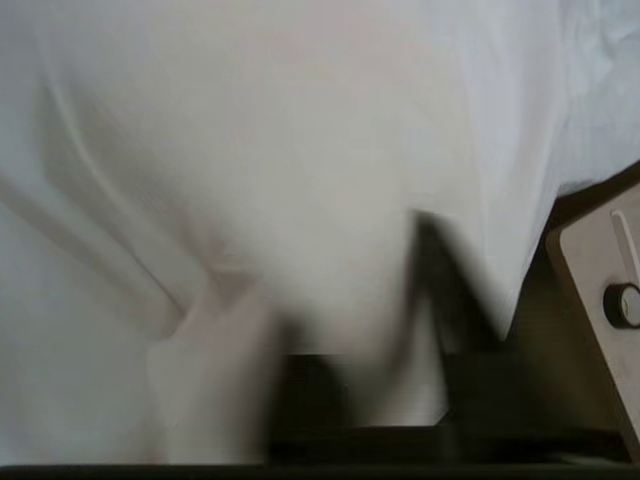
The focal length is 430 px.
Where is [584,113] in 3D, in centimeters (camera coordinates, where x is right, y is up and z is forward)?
(27.6, 13.2, 42.9)

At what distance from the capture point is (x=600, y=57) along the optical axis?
16.99 inches

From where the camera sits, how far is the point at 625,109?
47.7cm

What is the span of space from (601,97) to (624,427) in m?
0.417

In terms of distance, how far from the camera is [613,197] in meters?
0.572

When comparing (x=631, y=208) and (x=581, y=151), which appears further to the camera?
(x=631, y=208)

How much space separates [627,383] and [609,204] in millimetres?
237

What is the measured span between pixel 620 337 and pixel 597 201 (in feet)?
0.605

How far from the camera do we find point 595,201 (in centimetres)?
57.1

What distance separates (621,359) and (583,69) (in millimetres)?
367

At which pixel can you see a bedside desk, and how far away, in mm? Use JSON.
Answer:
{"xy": [603, 247], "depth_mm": 539}

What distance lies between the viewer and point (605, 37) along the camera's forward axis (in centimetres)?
42.8

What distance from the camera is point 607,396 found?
52.9 centimetres

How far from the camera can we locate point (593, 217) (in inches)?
21.11

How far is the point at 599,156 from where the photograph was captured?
463 millimetres

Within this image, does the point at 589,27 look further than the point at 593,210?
No

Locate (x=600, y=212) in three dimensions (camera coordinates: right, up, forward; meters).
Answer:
(0.374, 0.037, 0.546)
